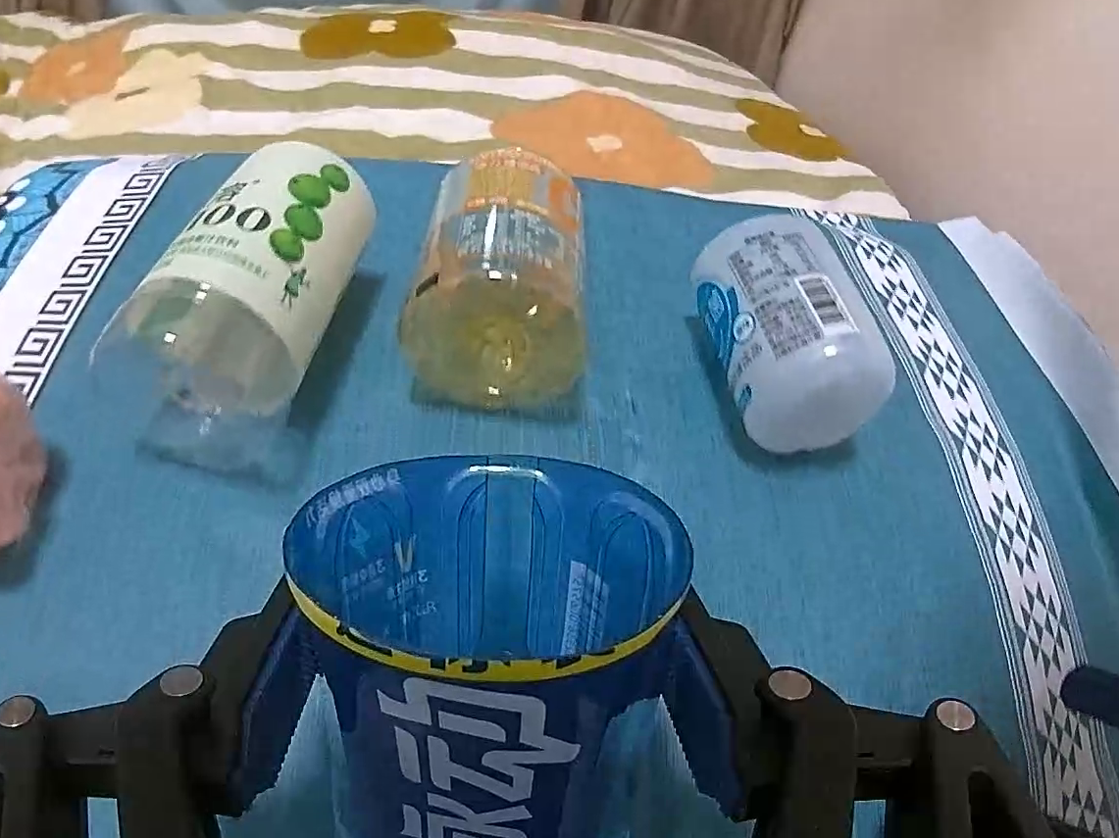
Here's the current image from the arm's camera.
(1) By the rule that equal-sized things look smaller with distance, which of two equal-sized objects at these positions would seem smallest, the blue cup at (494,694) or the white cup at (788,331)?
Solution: The white cup.
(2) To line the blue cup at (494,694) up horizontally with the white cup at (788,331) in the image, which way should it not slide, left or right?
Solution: Left.
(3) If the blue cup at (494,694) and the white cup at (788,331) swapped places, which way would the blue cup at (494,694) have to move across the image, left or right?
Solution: Right.
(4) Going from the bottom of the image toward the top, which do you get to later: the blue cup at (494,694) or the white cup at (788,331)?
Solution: The white cup.
